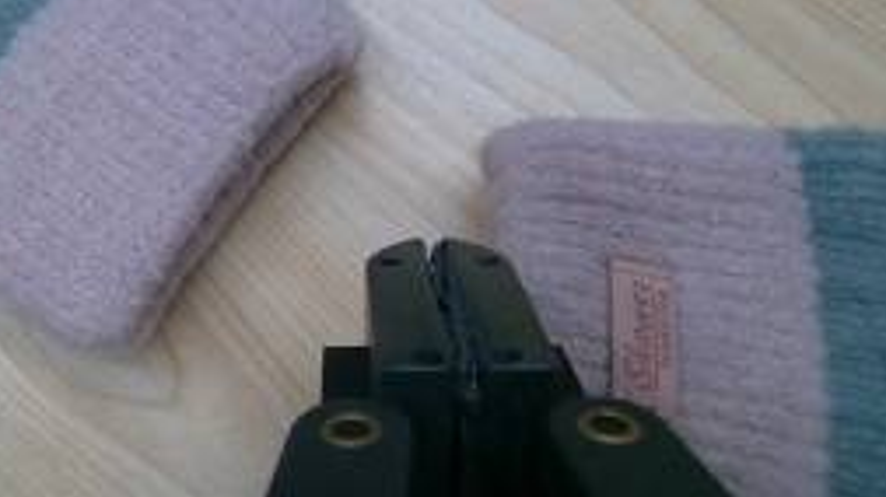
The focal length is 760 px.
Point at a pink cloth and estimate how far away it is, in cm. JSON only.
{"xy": [75, 187], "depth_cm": 12.8}
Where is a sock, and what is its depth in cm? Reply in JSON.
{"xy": [884, 260], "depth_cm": 13.4}
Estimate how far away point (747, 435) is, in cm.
10.5
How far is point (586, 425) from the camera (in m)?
0.07
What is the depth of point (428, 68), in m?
0.15
